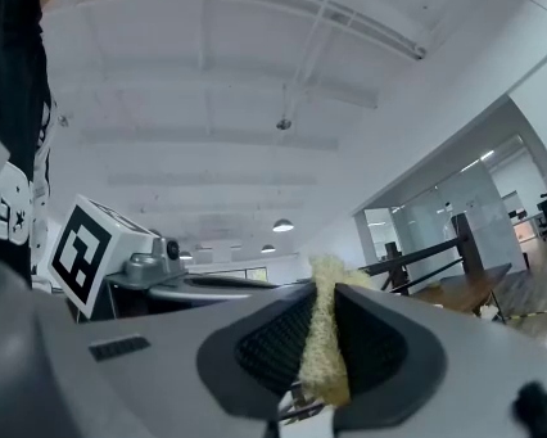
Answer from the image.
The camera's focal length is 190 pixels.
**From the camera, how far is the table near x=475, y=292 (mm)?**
roughly 609 millimeters

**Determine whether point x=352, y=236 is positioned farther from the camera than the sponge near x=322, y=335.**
yes

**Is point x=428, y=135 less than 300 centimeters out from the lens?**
yes

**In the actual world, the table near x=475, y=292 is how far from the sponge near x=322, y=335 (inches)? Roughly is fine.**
roughly 44 inches

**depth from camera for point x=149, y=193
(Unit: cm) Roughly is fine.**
roughly 478 centimeters

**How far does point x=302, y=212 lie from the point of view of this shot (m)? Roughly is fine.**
roughly 6.49 meters

